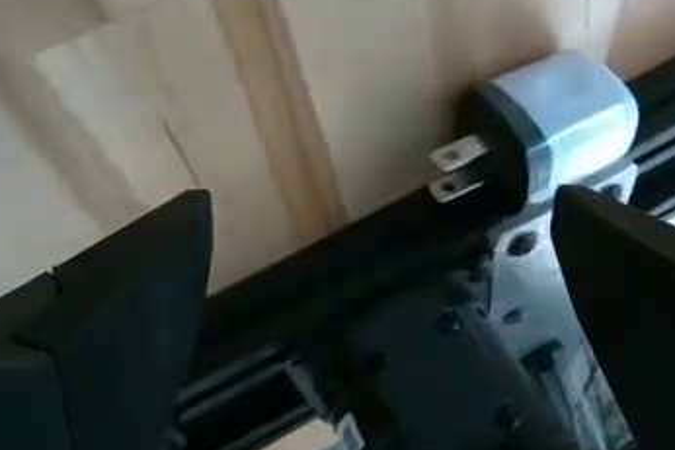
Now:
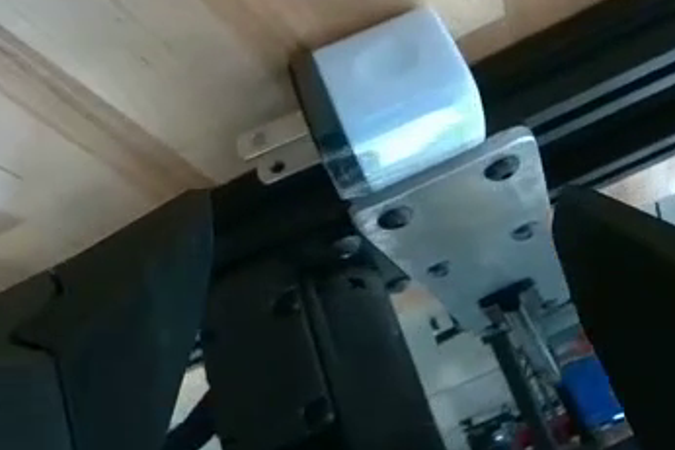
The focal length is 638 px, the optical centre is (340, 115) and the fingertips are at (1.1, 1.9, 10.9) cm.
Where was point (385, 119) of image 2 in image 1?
[577, 132]
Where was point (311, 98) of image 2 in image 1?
[510, 116]
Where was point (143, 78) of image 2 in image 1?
[356, 94]
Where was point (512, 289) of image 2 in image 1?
[546, 348]
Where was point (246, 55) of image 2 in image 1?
[435, 80]
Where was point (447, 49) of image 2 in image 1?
[611, 78]
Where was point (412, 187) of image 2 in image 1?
[551, 213]
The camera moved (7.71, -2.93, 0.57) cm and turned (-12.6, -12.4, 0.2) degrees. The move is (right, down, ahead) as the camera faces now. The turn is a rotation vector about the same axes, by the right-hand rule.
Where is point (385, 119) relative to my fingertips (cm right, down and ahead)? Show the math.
Match in image 1: (577, 132)
Lens distortion: small
With the camera's turn undone = (577, 132) rotated by (12.6, 12.4, -0.2) degrees = (758, -18)
Shift in x = 758 - 385 = 373 px
Pixels from centre = 758 - 340 = 418 px
Depth = (focal length * move right - pixels from centre * move ahead) / shift = (638 * 7.71 - 418 * 0.57) / 373 = (4918.98 - 238.26) / 373 = 4680.72 / 373 = 12.5 cm
Right of the camera = (x - centre x) * depth / focal length = (385 - 340) * 12.5 / 638 = 0.9 cm
Down from the camera = (y - centre y) * depth / focal length = (119 - 115) * 12.5 / 638 = 0.1 cm
Offset = (right, down, depth) - fingertips = (0.9, 0.1, 12.5) - (1.1, 1.9, 10.9) = (-0.2, -1.8, 1.6) cm
Between the fingers? no
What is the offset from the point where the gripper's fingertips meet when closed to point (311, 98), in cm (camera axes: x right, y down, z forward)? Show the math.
Match in image 1: (510, 116)
Lens distortion: small
With the camera's turn undone = (510, 116) rotated by (12.6, 12.4, -0.2) degrees = (677, -34)
Shift in x = 677 - 311 = 366 px
Pixels from centre = 677 - 340 = 337 px
Depth = (focal length * move right - pixels from centre * move ahead) / shift = (638 * 7.71 - 337 * 0.57) / 366 = (4918.98 - 192.09) / 366 = 4726.89 / 366 = 12.9 cm
Right of the camera = (x - centre x) * depth / focal length = (311 - 340) * 12.9 / 638 = -0.6 cm
Down from the camera = (y - centre y) * depth / focal length = (98 - 115) * 12.9 / 638 = -0.3 cm
Offset = (right, down, depth) - fingertips = (-0.6, -0.3, 12.9) - (1.1, 1.9, 10.9) = (-1.7, -2.2, 2.0) cm
Between the fingers? no
